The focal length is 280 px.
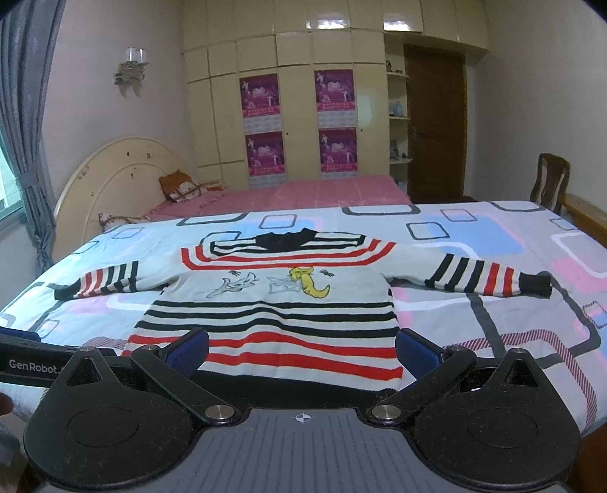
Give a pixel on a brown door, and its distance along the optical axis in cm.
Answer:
[436,125], 292.9 cm

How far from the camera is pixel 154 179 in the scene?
1.971 meters

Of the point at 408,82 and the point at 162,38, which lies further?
the point at 408,82

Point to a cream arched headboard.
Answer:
[114,178]

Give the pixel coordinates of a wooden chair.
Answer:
(550, 182)

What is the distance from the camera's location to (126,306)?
488mm

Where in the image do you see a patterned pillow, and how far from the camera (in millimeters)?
(181, 189), 2169 millimeters

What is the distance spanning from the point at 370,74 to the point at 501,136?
159.1cm

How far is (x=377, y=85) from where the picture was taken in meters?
2.397

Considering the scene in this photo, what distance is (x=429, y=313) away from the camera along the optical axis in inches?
16.46

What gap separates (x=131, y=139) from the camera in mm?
1613

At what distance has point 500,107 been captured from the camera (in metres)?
2.189

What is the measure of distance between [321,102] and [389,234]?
2.378 meters

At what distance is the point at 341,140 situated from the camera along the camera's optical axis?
2.705 metres

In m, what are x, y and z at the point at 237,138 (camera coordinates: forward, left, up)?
(2.701, 0.694, 1.290)

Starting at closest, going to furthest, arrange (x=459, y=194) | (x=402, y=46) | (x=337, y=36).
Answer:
(x=337, y=36)
(x=402, y=46)
(x=459, y=194)

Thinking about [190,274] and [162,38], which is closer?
[190,274]

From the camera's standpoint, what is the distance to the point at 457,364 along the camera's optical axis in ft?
0.245

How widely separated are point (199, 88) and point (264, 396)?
3.071m

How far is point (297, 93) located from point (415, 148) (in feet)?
5.219

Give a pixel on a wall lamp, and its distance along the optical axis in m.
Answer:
[131, 68], 1.400 m

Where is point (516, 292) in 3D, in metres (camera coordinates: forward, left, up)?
(0.420, -0.399, -0.056)
